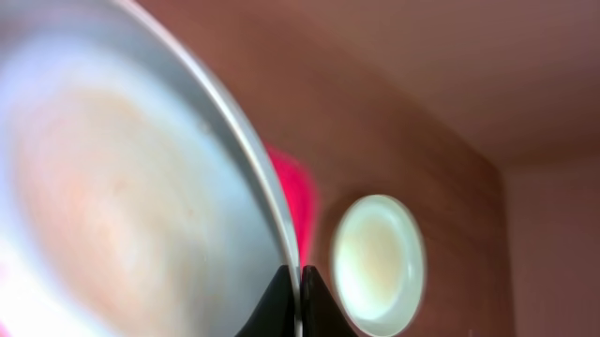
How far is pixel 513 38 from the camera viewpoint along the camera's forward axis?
16.66 inches

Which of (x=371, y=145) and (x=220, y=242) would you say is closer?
(x=220, y=242)

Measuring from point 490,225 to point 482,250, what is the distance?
3.12 inches

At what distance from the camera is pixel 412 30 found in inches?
17.37

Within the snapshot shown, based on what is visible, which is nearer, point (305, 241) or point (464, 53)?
point (305, 241)

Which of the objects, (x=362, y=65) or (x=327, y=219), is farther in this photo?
(x=362, y=65)

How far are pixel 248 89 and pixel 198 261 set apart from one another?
26.6 cm

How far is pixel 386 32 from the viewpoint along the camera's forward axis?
0.45 m

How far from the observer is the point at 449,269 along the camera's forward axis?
533 mm

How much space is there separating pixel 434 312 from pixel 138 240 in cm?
50.8

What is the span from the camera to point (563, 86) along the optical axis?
48.4cm

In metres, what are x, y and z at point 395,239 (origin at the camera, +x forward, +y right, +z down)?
(0.443, 0.143, 0.105)

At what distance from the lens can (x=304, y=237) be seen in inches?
13.86

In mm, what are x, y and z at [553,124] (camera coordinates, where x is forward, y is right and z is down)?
(569, 484, -82)

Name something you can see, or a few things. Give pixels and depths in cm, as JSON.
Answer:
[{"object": "raised pale mint-white round plate", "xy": [123, 187], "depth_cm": 11.0}]

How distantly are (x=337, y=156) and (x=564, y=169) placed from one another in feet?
2.05

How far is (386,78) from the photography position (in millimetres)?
520

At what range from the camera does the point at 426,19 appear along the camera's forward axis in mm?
420
